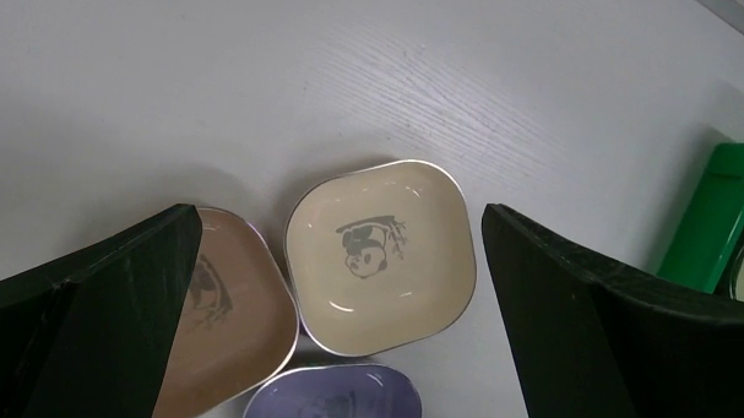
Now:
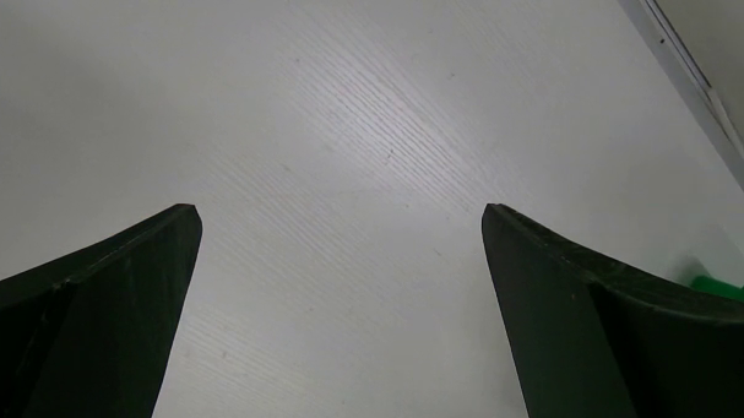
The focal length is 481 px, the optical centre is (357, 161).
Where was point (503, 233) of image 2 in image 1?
on the gripper
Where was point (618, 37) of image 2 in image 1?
out of view
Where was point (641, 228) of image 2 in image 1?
[629, 106]
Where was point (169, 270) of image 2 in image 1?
on the gripper
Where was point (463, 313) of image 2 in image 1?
[441, 232]
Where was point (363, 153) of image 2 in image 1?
[282, 91]
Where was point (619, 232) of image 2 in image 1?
[602, 115]
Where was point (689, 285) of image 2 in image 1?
[708, 160]
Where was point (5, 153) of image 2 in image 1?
out of view
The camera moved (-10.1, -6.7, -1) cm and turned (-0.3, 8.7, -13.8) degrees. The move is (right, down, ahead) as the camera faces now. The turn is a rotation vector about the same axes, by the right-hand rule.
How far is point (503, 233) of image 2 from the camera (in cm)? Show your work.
Same point in image 1: it moves with the camera, so can't triangulate
Depth ≈ 13.3 cm
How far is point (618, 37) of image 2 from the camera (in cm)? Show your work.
Same point in image 1: out of view, so can't triangulate
Depth ≈ 42.3 cm
